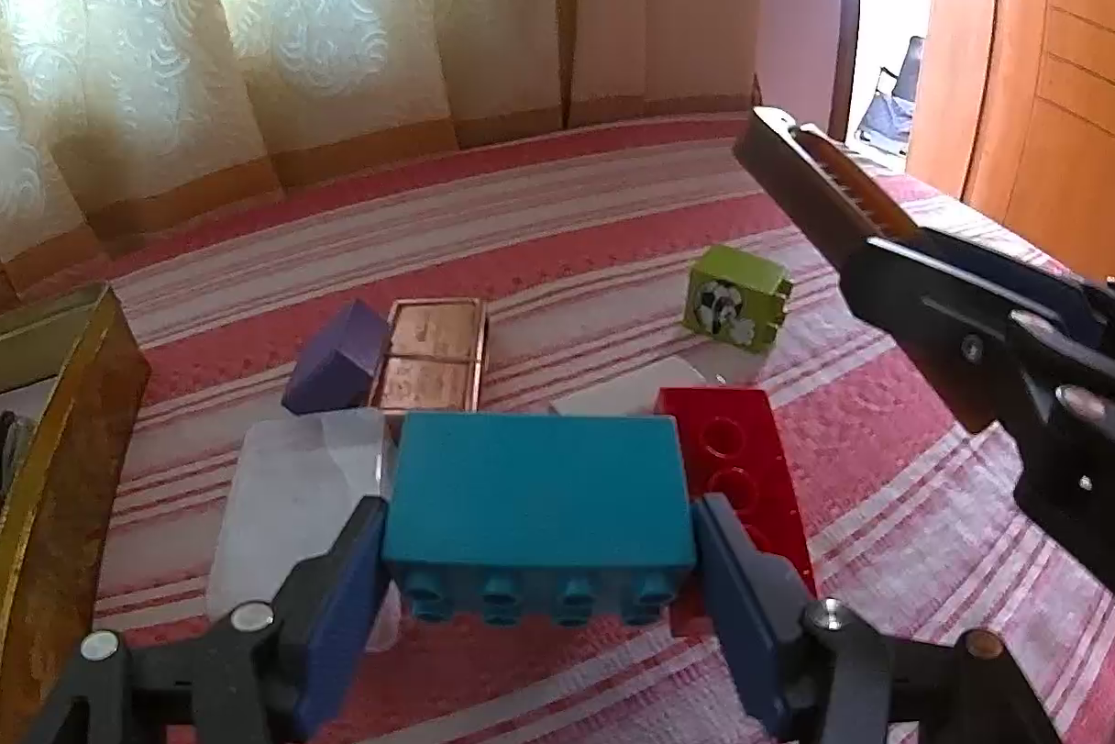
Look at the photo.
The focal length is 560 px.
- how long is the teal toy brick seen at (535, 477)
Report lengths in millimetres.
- approx. 61 millimetres
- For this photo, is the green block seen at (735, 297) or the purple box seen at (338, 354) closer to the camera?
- the purple box
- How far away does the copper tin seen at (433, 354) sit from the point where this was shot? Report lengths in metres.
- approx. 0.212 metres
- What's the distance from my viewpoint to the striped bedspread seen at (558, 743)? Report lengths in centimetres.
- approx. 11.6 centimetres
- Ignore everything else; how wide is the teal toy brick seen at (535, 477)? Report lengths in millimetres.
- approx. 43 millimetres
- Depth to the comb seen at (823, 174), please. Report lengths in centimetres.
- approx. 11.9 centimetres
